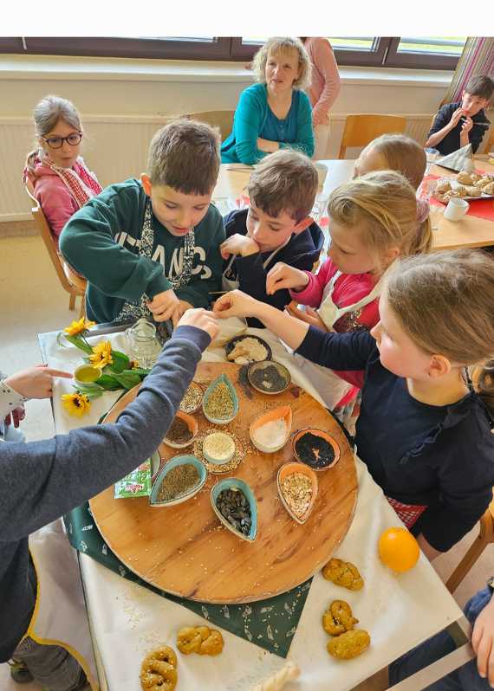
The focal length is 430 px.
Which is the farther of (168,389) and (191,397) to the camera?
(191,397)

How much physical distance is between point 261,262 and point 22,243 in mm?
2442

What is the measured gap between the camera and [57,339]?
1.27 metres

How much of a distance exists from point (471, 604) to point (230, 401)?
76cm

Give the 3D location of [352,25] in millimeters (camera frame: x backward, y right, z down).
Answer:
(-225, 55, -166)

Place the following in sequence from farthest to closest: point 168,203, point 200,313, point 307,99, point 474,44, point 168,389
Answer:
point 474,44 → point 307,99 → point 168,203 → point 200,313 → point 168,389

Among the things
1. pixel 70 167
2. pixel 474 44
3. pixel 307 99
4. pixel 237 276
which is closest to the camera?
pixel 237 276

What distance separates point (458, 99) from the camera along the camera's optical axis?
4.10 m

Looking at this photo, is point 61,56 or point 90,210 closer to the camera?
point 90,210

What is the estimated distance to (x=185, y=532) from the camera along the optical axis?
0.88 m

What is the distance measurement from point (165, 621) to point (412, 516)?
79 centimetres

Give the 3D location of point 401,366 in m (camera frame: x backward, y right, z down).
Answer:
(-1.04, 0.37, 0.05)

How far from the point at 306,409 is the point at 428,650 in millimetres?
643

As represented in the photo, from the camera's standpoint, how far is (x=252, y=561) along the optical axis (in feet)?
2.82

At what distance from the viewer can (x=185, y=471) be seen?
99 cm

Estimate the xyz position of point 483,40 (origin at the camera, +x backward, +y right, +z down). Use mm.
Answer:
(-3877, 2108, -2727)

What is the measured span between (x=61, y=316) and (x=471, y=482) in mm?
2452

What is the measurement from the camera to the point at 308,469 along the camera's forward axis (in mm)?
1017

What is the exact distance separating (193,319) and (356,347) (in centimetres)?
55

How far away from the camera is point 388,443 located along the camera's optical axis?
47.3 inches

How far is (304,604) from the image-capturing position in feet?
2.71

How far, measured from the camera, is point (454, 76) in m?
4.04

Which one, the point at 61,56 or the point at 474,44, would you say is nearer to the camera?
the point at 61,56
